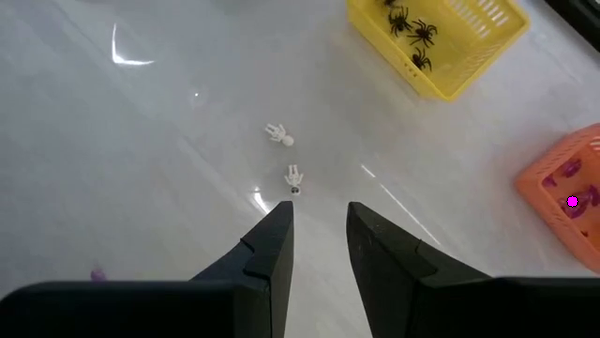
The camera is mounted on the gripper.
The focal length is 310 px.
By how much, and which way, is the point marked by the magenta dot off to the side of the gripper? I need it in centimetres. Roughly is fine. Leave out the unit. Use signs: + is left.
-29
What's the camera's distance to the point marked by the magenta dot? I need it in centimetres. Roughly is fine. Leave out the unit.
34
